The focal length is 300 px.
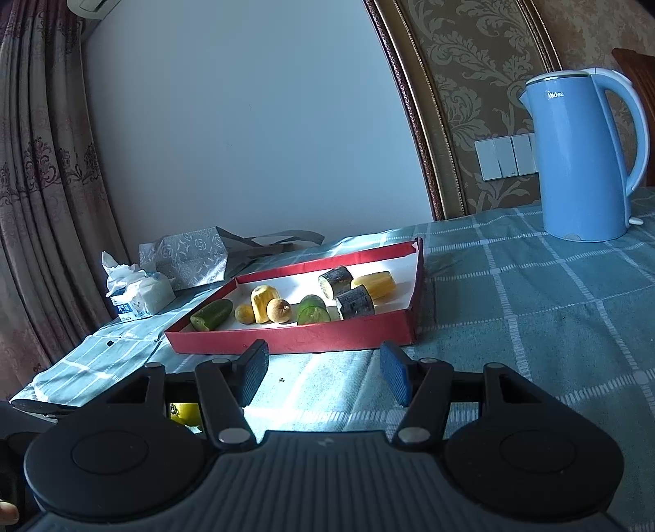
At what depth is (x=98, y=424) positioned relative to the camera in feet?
0.160

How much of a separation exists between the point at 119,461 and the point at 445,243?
1.587ft

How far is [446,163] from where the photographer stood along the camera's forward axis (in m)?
0.597

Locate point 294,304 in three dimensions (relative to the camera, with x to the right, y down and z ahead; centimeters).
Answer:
(-4.0, 4.2, 39.9)

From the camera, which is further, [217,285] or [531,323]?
[217,285]

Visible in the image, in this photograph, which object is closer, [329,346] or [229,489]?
[229,489]

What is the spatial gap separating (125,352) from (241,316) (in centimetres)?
24.8

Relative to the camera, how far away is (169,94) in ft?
2.766

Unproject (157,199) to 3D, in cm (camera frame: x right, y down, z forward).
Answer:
(-64.2, -28.0, 102.6)

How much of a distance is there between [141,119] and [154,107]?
0.090 meters

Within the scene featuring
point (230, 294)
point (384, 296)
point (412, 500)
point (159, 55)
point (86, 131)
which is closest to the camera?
point (412, 500)

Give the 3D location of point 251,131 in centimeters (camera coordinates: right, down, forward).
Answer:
(-21.4, -41.0, 80.9)

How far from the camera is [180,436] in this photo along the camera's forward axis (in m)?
0.052

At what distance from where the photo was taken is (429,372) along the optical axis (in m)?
0.084

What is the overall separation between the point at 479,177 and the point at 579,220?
0.325 meters

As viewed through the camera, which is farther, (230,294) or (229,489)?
(230,294)

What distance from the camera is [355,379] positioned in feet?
0.760

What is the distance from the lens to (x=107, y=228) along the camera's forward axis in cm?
110.4

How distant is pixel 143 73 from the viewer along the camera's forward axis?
33.00 inches

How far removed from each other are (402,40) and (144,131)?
3.146 ft

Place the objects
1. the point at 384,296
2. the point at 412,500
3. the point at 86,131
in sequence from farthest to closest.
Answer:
1. the point at 86,131
2. the point at 384,296
3. the point at 412,500

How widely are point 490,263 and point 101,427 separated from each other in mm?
392

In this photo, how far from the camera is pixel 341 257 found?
1.461ft
